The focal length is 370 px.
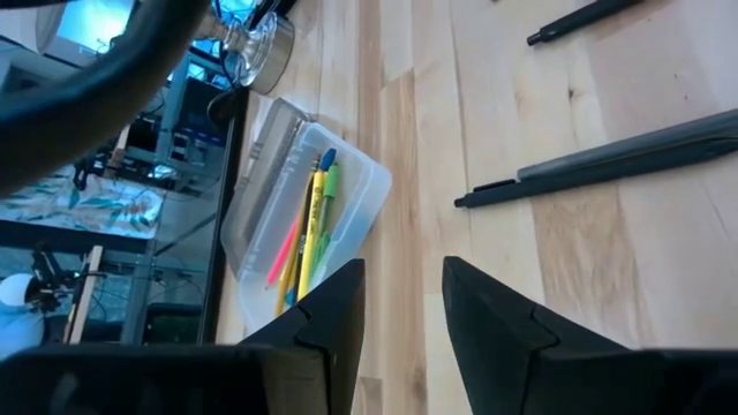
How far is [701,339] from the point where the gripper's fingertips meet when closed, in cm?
13.7

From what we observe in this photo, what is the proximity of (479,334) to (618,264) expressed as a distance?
5.56 inches

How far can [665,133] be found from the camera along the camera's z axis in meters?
0.17

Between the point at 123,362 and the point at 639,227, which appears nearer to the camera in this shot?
the point at 123,362

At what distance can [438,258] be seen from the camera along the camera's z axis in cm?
26.5

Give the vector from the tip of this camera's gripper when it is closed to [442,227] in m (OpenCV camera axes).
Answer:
(0.041, -0.007, 0.159)

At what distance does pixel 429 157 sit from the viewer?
0.29m

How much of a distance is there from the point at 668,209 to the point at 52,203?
14.391 feet

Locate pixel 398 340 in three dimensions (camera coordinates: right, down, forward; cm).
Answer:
(2.0, 9.6, 27.7)

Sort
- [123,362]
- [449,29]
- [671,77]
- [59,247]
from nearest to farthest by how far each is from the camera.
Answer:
[123,362], [671,77], [449,29], [59,247]

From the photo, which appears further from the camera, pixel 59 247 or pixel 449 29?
pixel 59 247

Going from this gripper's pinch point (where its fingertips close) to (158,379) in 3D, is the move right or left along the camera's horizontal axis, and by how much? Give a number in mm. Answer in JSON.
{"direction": "left", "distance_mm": 30}

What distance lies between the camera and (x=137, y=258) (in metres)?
3.09

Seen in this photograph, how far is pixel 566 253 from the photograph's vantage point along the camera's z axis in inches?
7.86

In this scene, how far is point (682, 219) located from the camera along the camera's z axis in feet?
0.54

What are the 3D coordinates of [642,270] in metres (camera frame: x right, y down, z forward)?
(0.126, 0.027, 0.172)

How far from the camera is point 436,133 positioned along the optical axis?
0.29 meters

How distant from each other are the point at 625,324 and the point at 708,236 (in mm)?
51

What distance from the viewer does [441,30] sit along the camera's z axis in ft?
1.04

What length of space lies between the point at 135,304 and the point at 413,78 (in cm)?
306.3

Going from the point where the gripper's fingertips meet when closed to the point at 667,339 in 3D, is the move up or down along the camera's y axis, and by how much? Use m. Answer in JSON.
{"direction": "down", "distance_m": 0.036}

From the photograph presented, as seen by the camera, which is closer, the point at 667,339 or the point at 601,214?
the point at 667,339

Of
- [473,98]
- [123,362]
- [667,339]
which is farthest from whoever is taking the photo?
[473,98]

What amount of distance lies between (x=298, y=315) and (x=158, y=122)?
4016 mm

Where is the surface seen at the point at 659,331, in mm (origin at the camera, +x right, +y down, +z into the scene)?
(127, 53, 163)

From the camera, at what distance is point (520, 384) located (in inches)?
2.45

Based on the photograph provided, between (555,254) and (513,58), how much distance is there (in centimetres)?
13.8
